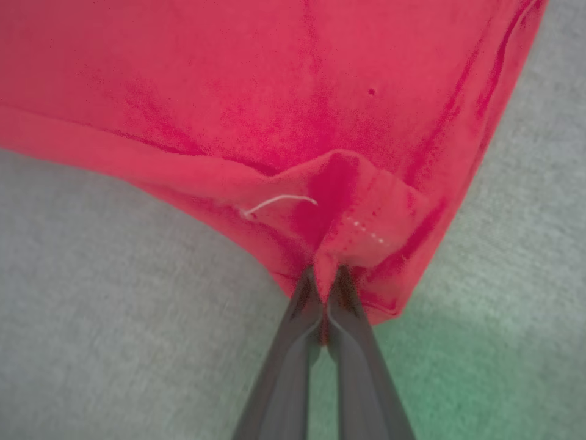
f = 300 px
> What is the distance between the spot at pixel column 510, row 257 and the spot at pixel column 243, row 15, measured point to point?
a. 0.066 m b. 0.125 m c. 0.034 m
b
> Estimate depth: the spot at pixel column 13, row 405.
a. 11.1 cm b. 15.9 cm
a
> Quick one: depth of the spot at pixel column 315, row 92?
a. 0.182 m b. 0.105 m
b
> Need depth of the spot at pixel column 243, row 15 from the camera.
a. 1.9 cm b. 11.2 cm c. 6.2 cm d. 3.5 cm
b
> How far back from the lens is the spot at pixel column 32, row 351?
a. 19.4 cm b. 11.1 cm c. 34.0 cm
b
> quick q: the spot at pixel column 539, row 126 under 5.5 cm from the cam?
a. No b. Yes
a
